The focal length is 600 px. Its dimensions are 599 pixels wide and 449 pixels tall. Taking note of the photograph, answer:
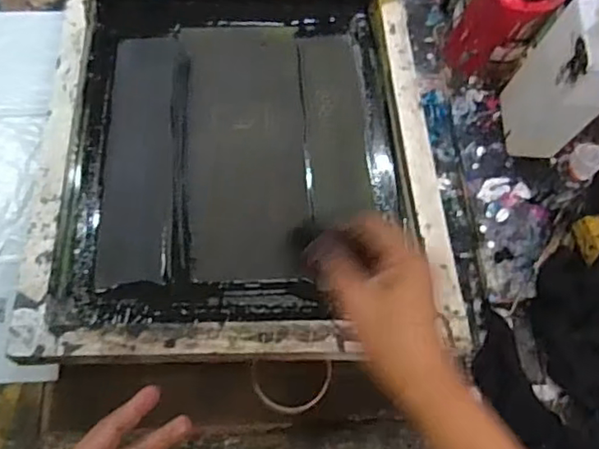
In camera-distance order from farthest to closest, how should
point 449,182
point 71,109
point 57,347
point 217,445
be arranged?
point 449,182
point 71,109
point 217,445
point 57,347

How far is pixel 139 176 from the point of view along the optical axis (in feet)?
2.341

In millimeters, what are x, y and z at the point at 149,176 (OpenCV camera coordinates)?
(-181, -58, 715)

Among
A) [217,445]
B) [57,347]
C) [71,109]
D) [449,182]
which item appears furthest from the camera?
[449,182]

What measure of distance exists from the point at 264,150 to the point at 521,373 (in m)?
0.395

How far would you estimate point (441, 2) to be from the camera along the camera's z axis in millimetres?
890

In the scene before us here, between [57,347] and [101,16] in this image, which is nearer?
[57,347]

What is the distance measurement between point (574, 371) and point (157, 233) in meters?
0.501

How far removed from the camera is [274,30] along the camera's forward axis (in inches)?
32.73

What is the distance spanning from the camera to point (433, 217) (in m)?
0.678

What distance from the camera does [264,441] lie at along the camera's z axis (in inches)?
25.76

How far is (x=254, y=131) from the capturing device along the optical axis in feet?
2.496

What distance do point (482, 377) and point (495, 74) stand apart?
40.6cm

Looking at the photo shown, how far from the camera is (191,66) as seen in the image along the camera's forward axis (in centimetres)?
80.0

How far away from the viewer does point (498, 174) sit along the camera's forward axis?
783 millimetres

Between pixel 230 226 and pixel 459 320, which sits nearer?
pixel 459 320

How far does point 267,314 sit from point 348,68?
14.39 inches

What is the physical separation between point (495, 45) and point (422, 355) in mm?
493

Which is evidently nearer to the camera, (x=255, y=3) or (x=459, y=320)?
(x=459, y=320)

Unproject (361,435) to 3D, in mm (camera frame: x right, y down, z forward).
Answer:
(66, 228, 665)

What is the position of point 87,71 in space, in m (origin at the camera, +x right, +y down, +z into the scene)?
(-0.279, -0.202, 0.767)

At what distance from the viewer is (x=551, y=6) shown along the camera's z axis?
2.341 ft

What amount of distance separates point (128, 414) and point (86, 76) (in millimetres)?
473
